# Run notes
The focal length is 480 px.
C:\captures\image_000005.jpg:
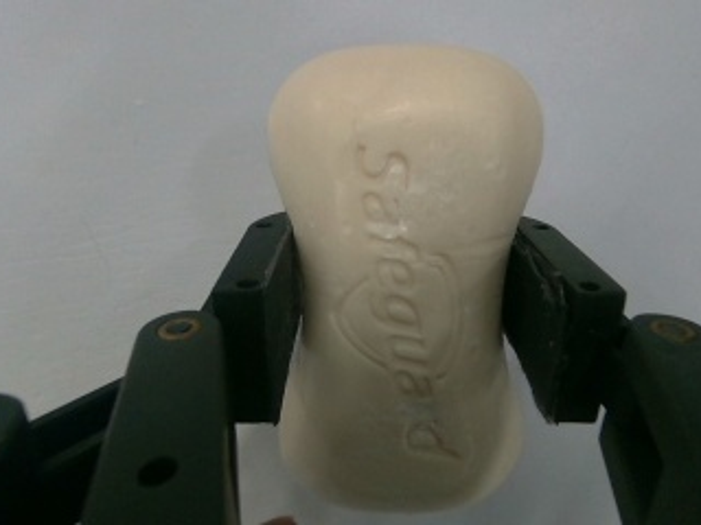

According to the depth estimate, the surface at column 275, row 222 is 10 cm from the camera.
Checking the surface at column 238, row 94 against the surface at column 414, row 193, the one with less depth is the surface at column 414, row 193.
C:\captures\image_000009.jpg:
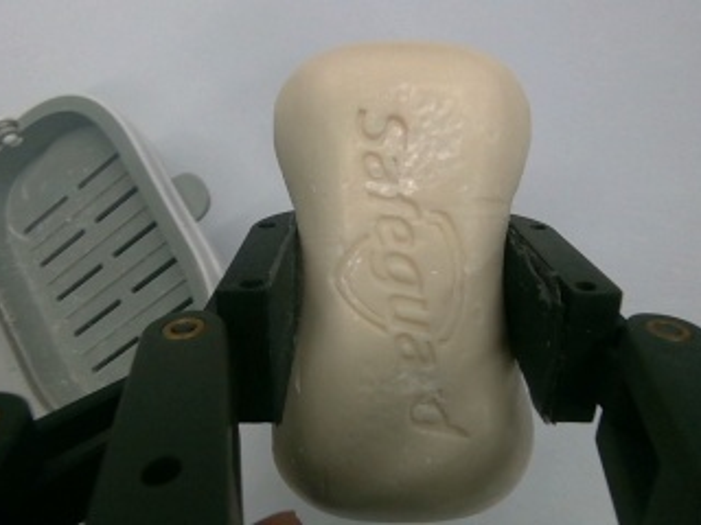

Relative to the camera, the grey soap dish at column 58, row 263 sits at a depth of 19 cm.
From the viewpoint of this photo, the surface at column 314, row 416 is 9 cm away.
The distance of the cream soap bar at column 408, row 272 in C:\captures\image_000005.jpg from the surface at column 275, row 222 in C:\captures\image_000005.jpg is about 3 cm.
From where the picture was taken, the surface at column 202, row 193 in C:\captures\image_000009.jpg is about 18 cm away.
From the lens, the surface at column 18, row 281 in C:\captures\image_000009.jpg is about 19 cm away.
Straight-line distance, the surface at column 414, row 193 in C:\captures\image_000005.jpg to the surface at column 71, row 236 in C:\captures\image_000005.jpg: 10 cm.
